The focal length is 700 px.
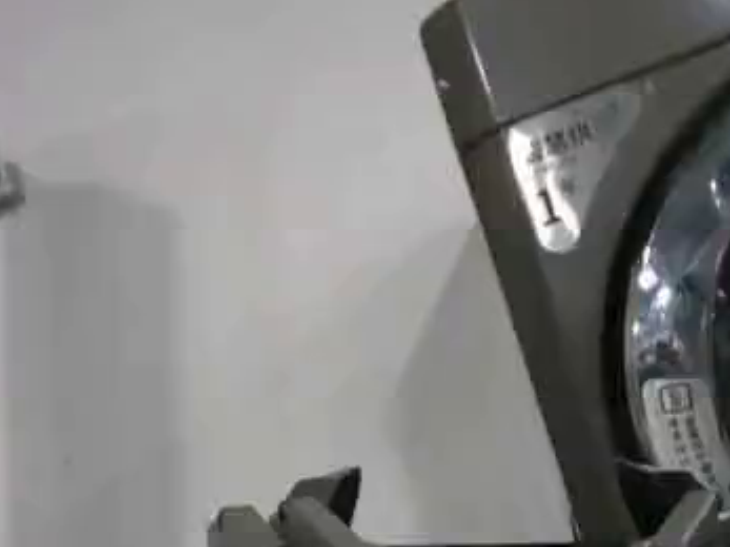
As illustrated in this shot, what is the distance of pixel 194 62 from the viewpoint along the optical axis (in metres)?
1.722

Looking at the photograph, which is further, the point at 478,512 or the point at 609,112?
the point at 478,512

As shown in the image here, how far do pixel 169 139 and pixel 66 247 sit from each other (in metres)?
0.348

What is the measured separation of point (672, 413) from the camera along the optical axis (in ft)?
1.836

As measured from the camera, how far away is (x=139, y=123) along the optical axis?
1.734 m

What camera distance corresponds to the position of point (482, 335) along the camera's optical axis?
142.7 centimetres

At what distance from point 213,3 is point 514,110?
1288 mm

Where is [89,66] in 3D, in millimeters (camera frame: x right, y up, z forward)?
(-644, 488, 1797)

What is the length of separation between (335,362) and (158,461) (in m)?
0.454

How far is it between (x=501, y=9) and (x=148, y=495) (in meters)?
1.317

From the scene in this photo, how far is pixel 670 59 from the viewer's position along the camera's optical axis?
2.004 feet

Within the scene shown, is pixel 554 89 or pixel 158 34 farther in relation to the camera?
pixel 158 34

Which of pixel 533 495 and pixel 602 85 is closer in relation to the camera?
pixel 602 85

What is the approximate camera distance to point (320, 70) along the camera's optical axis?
1.631 meters

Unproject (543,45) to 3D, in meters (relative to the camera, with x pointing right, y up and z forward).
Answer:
(0.167, 0.212, 0.643)

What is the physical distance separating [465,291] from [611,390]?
0.860 metres

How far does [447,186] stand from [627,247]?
92.3 centimetres

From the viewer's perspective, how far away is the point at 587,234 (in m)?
0.612

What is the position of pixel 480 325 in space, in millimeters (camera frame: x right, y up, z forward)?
(244, -108, 1431)

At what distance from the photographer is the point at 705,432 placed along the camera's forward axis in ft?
1.783

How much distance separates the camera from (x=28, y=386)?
1.702 metres
